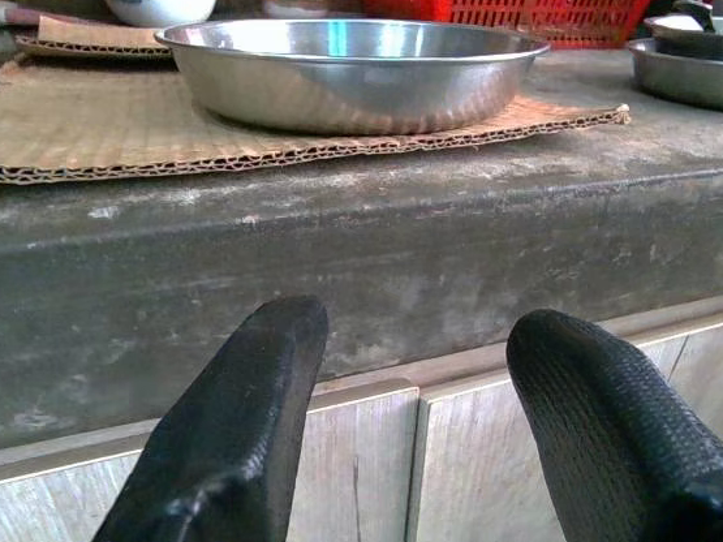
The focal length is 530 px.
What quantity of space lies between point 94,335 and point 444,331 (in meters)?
0.128

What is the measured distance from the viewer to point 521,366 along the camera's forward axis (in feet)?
0.321

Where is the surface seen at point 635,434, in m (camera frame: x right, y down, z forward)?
(0.032, 0.019, 0.062)

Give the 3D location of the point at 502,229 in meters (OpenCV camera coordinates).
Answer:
(0.053, -0.015, 0.200)

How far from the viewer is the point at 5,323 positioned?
0.518 ft

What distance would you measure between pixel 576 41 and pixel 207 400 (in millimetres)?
612

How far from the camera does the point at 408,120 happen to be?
208 mm

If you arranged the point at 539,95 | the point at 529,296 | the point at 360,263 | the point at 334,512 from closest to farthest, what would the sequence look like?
the point at 360,263, the point at 529,296, the point at 334,512, the point at 539,95

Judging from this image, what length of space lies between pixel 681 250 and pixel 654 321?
0.042 meters

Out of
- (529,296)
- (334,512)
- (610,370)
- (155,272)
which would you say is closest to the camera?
(610,370)

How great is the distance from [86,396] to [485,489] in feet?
0.684

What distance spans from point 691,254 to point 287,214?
0.642 feet

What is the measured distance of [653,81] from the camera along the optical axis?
34.7 cm

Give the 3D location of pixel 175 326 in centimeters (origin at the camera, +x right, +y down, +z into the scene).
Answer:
(-6.1, 1.8, 17.6)

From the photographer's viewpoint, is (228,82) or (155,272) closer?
(155,272)

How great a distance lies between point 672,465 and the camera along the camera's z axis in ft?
0.187

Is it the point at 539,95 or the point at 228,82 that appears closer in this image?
the point at 228,82

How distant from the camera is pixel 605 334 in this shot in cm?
8.2

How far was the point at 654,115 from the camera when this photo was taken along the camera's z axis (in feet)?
0.987

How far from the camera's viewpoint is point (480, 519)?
305mm

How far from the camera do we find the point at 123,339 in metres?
0.172

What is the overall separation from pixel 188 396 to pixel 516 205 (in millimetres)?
156

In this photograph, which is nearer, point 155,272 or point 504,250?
point 155,272
